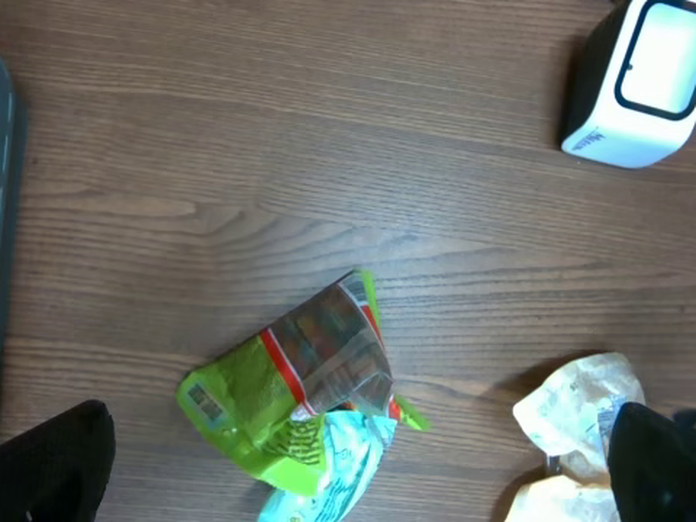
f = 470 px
- How far into the scene is the spot at pixel (x=411, y=241), counting from the camera (centimetres)?
= 40.8
- Does the spot at pixel (x=515, y=229) fall at a range of less than 90cm from the camera? (Y/N)
= Y
- Camera distance of the spot at pixel (x=52, y=316) (centimetres)?
= 36.9
